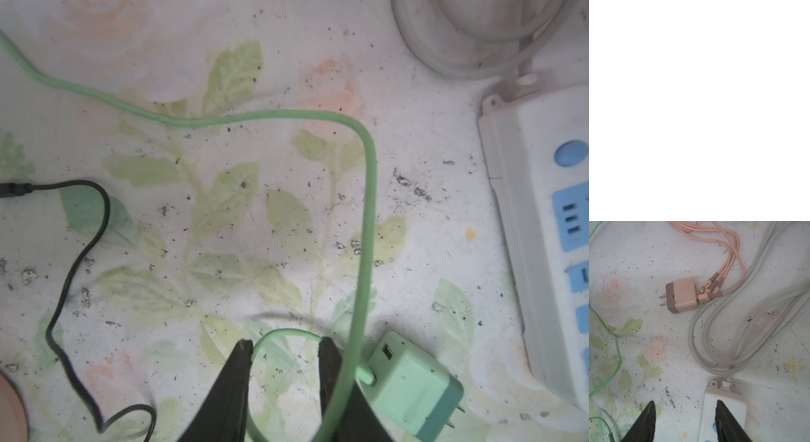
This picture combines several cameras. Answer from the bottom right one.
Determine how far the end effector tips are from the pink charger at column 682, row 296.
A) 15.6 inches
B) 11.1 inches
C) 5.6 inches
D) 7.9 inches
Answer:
C
